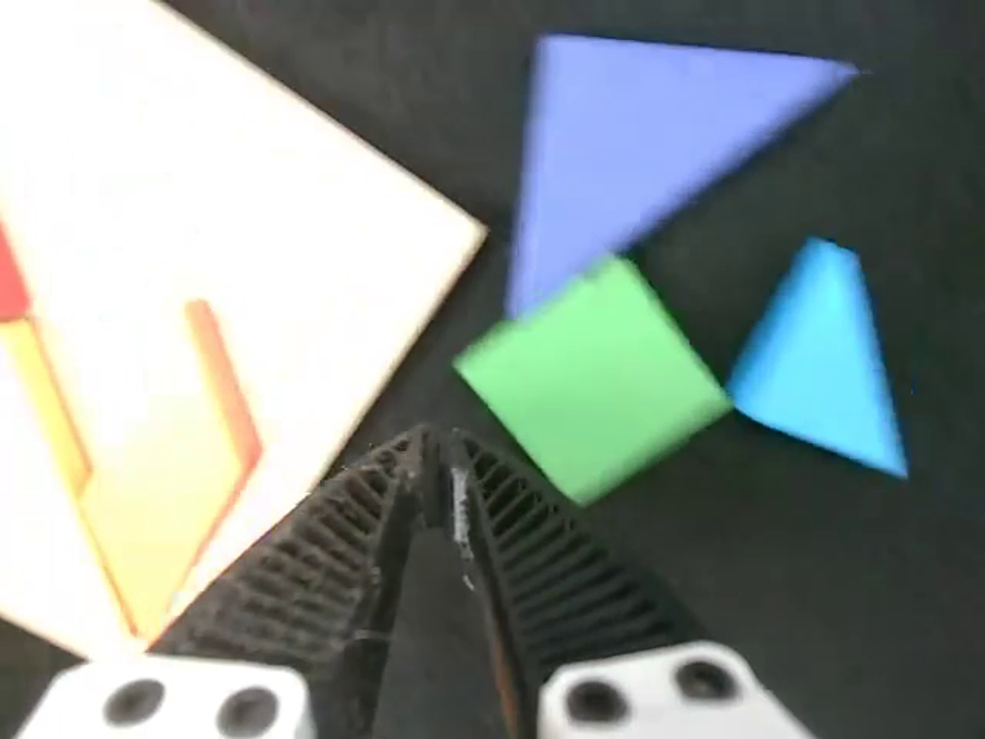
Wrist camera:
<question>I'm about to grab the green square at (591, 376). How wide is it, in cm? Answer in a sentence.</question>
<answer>To fit around the green square at (591, 376), the fingers should spread 3.8 cm.</answer>
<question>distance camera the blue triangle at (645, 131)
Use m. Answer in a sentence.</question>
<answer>The distance between the lens and the blue triangle at (645, 131) is 0.119 m.</answer>
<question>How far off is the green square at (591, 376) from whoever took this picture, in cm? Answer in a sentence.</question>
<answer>From the viewpoint of this photo, the green square at (591, 376) is 13.4 cm away.</answer>
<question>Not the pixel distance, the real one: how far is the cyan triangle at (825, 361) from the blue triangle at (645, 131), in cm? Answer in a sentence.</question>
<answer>The real-world distance between the cyan triangle at (825, 361) and the blue triangle at (645, 131) is approximately 5.4 cm.</answer>
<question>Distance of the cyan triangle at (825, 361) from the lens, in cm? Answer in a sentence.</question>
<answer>The depth of the cyan triangle at (825, 361) is 13.0 cm.</answer>
